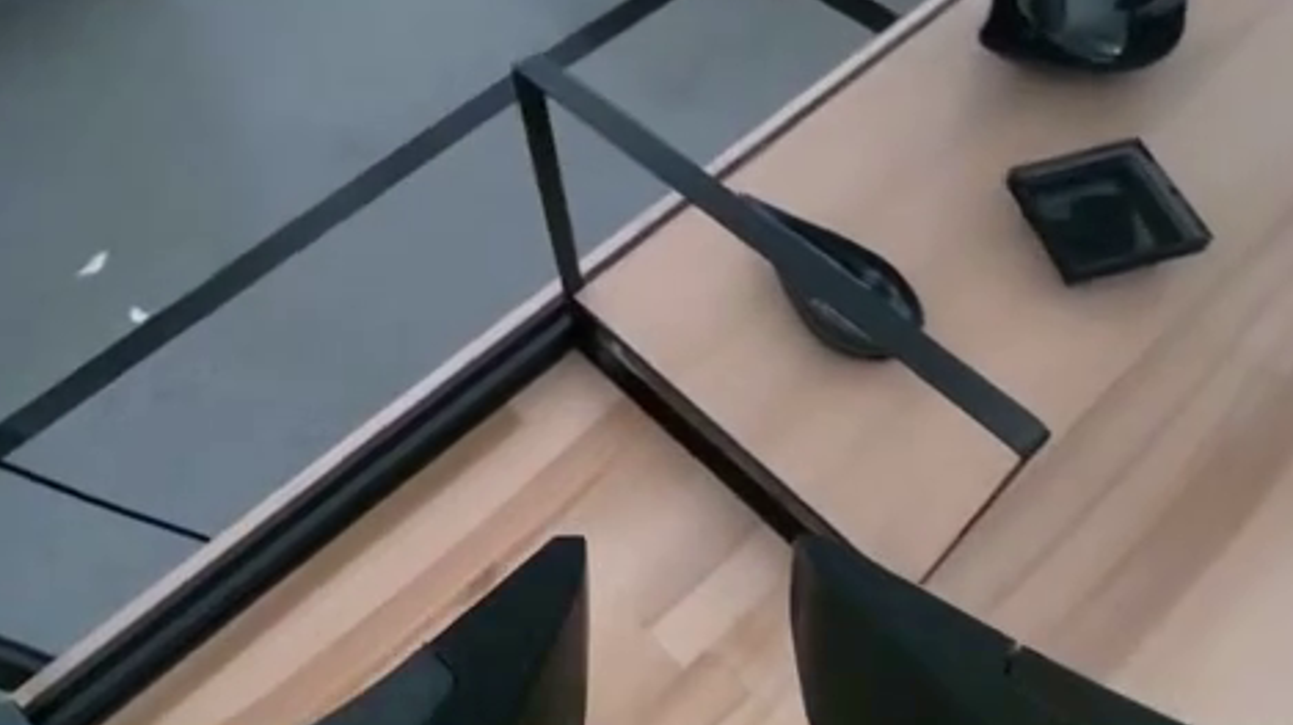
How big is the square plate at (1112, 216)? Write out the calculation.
Physical size ≈ 6.1 cm
Edge pixels: (1035, 228), (1179, 192)
Size in the image = √((1179 - 1035)² + (228 - 192)²) = 148 px
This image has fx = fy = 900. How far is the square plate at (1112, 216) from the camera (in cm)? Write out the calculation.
Depth = focal length × physical size / size in the image = 900 × 6.1 / 148 = 37.1 cm
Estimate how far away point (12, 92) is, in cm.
189.2
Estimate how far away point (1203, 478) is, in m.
0.390
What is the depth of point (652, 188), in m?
1.587
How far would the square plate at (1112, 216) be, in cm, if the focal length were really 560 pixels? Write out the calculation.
Depth = focal length × physical size / size in the image = 560 × 6.1 / 148 = 23.1 cm
